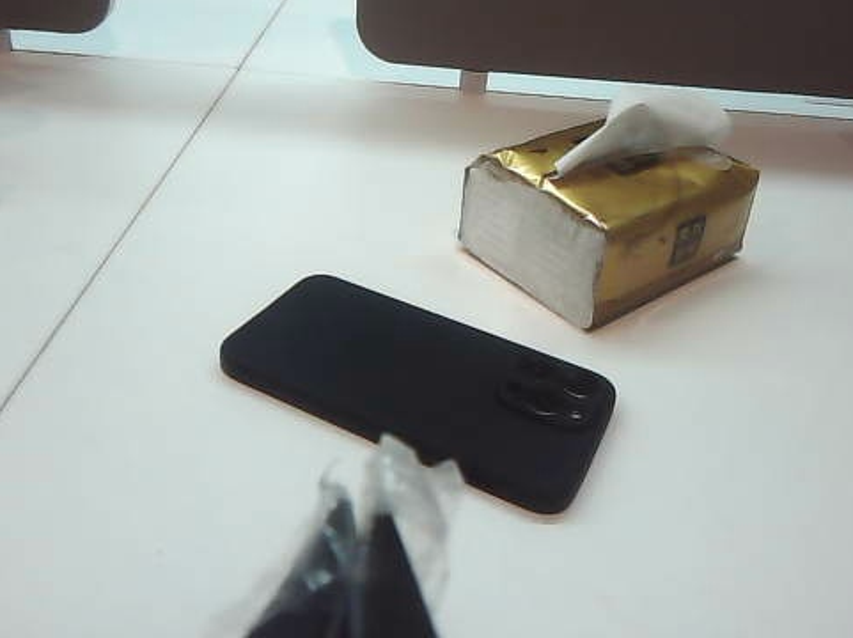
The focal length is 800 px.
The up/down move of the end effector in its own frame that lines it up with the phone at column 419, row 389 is 147 millimeters down.
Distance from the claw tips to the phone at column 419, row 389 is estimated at 243 millimeters.
